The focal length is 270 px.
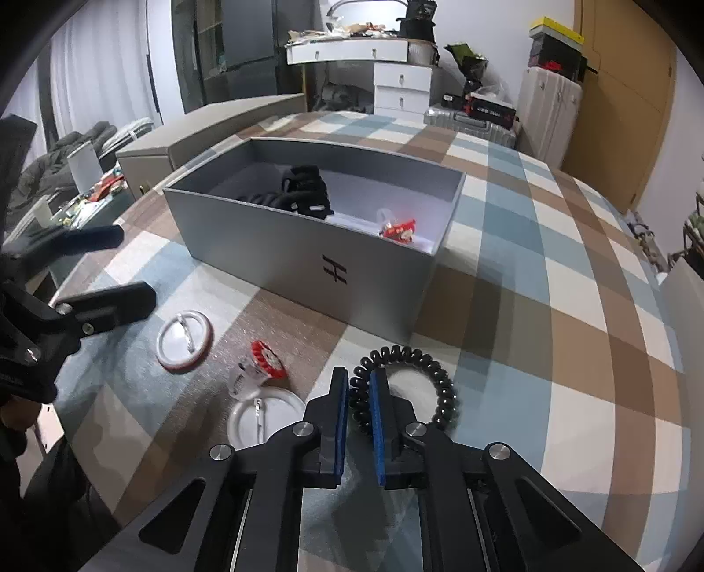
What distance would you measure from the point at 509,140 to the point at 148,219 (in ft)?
4.629

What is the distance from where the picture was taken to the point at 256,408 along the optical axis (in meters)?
0.117

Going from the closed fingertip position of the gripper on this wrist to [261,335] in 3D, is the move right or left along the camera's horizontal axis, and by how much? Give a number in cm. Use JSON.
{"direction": "left", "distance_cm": 5.7}

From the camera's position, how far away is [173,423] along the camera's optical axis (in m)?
0.109

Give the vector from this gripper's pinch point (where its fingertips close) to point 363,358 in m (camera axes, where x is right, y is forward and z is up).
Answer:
(0.000, 0.006, 0.009)

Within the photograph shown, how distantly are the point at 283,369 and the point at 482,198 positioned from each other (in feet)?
0.855

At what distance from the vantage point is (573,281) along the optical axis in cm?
18.5

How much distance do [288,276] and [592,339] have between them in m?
0.219

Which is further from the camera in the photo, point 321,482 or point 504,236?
point 504,236

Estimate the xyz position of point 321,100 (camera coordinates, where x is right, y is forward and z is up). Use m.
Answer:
(-0.278, 1.525, 1.467)

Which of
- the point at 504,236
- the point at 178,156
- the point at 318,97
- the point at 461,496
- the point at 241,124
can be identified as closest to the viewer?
the point at 461,496

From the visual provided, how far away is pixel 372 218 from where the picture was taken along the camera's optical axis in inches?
7.94

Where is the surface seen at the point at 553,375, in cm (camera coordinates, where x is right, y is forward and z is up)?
(12.0, 13.2, -4.3)

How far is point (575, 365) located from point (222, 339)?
8.91 inches

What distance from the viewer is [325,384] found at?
131 mm

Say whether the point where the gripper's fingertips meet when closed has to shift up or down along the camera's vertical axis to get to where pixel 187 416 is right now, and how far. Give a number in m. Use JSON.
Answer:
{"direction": "down", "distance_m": 0.022}

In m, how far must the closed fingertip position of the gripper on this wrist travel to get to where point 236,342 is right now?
0.075

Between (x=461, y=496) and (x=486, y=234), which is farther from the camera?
(x=486, y=234)

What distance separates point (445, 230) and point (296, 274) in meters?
0.078

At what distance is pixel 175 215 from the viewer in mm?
154

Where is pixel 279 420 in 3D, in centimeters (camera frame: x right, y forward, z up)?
(-3.8, 11.5, -5.4)

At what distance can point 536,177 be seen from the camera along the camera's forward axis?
334mm

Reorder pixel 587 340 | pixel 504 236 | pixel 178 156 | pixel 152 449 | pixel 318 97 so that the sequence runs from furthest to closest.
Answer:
pixel 318 97 > pixel 178 156 > pixel 504 236 > pixel 587 340 > pixel 152 449

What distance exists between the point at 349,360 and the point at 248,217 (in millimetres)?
90

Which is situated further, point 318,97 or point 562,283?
point 318,97

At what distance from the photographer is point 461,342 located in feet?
0.485

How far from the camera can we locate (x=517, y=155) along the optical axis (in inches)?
15.40
